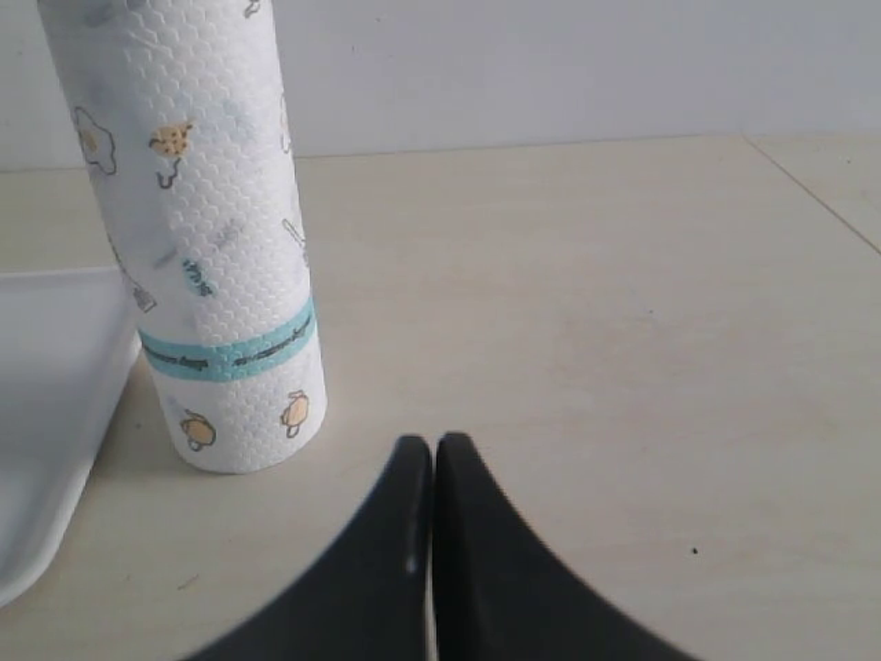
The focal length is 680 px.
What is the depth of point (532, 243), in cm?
52.7
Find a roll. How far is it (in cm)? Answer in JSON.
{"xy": [207, 248], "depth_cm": 27.2}
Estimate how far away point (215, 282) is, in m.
0.281
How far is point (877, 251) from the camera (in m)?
0.502
